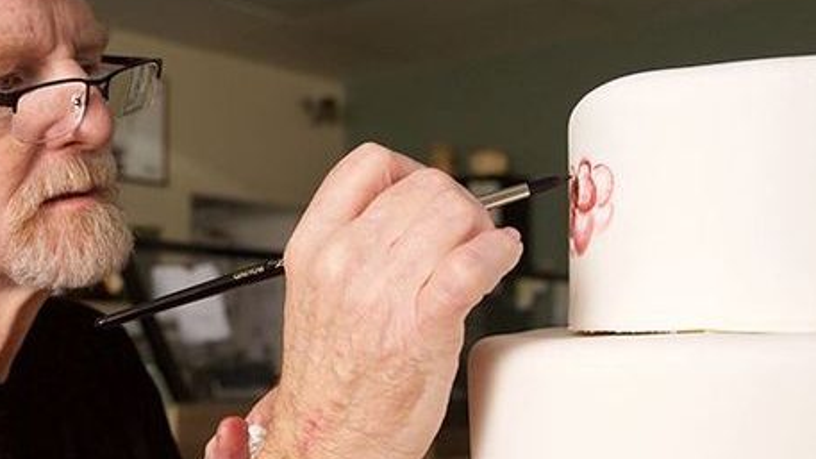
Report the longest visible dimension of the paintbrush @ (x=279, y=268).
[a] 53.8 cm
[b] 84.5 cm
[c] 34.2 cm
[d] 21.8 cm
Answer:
d
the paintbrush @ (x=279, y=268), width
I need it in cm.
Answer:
0.7 cm
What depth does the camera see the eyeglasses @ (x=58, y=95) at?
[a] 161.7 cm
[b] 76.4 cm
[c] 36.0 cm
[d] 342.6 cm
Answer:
b
